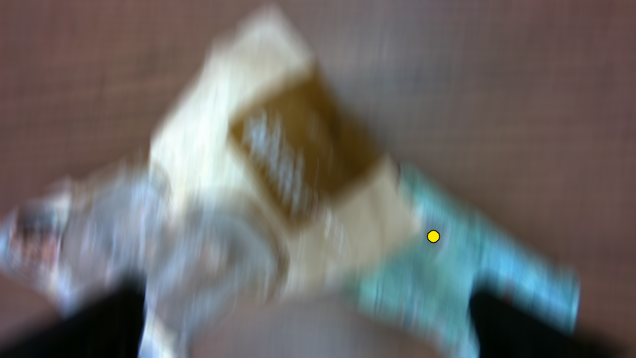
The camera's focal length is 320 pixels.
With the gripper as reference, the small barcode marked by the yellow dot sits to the right.
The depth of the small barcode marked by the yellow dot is 18cm.
